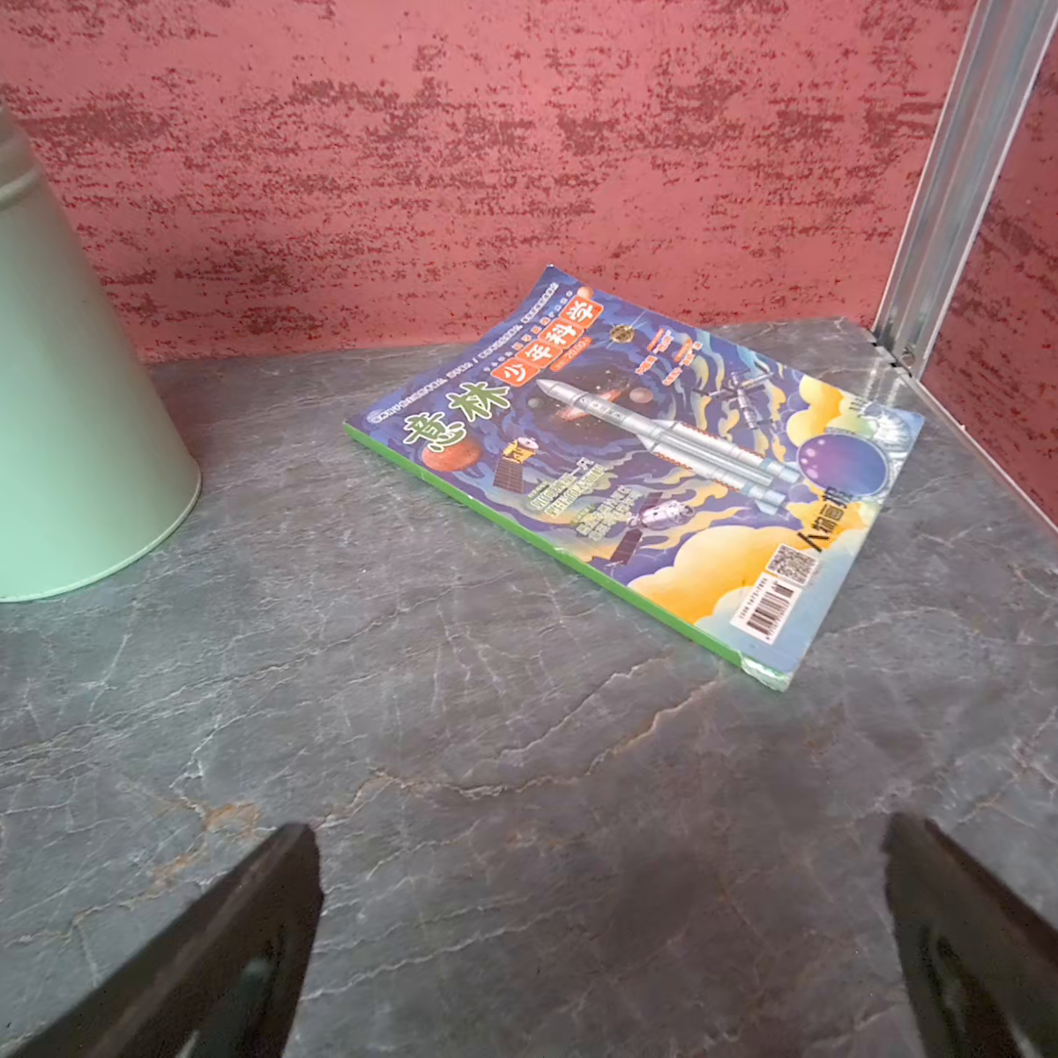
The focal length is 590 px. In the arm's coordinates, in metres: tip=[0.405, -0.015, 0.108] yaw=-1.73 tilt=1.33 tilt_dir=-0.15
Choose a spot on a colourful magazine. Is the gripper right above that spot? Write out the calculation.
Colourful magazine: pixel (672, 460)
Spot straight below the gripper: (603, 1017)
Error right in the picture ≈ 0.036 m
Error up in the picture ≈ 0.215 m
Picture right, in the arm's axes = (cos(yaw), sin(yaw)) = (cos(-1.73), sin(-1.73)) = (-0.159, -0.987)
Picture up, in the arm's axes = (-sin(yaw), cos(yaw)) = (0.987, -0.159)
Move = error right * picture right + error up * picture up = 0.036 * (-0.159, -0.987) + 0.215 * (0.987, -0.159) = (0.206, -0.070) m
New position = tip + move = (0.405, -0.015) + (0.206, -0.070) = (0.611, -0.085) m
Distance to move = sqrt(0.206^2 + (-0.070)^2) = 0.218 m
Lined up (within 0.02 m)? 0.218 >= 0.02, so no
